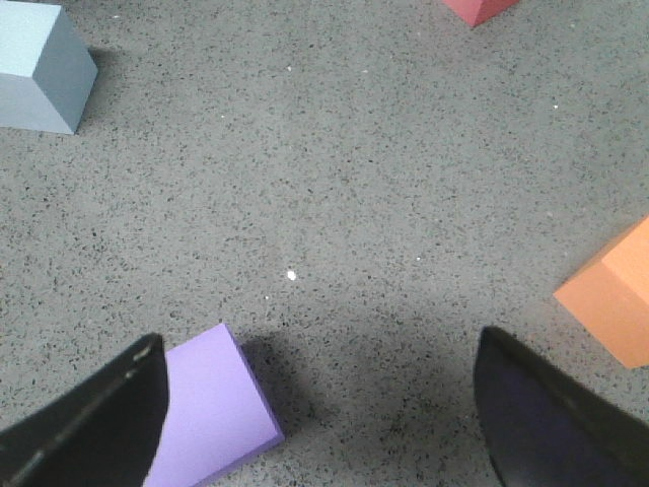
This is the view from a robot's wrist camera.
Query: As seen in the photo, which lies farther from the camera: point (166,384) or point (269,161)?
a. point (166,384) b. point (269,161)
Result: b.
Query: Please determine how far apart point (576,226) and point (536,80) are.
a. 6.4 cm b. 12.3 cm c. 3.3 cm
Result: b.
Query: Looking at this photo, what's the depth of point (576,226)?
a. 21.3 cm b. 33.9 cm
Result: b.
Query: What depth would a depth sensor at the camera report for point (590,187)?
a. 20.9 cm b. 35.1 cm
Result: b.
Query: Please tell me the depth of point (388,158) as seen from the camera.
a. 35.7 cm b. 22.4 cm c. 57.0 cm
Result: a.
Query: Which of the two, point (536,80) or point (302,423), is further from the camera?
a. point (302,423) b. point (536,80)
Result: b.
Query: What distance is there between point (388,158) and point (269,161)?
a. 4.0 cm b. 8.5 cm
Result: b.
